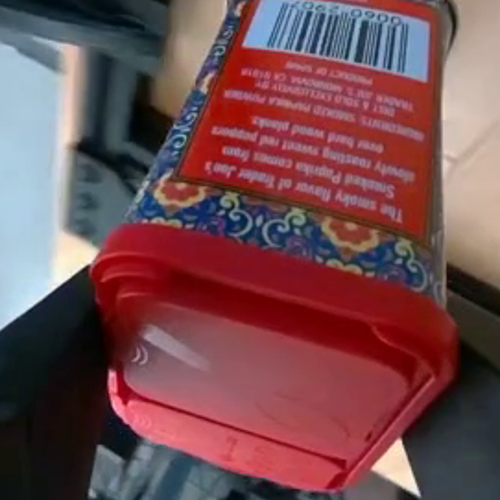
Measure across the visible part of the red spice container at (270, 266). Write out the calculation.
Physical size: about 4.0 cm
Opposite edges: (124, 223), (439, 221)
Apparent size = sqrt((439 - 124)^2 + (223 - 221)^2) = 315 px
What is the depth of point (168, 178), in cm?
7.9
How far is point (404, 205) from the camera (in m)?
0.08
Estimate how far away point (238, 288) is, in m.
0.07
